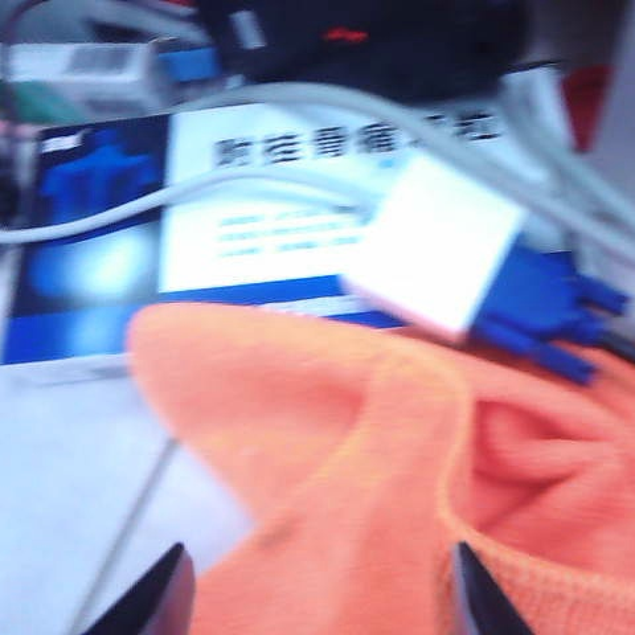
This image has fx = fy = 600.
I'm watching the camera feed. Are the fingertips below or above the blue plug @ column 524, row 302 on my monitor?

below

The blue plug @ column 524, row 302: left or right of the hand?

right

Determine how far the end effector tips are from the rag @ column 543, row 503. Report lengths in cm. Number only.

8.6

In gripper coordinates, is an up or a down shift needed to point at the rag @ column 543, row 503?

down

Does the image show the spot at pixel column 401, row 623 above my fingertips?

no

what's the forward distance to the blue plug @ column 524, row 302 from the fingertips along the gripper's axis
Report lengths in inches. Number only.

3.3

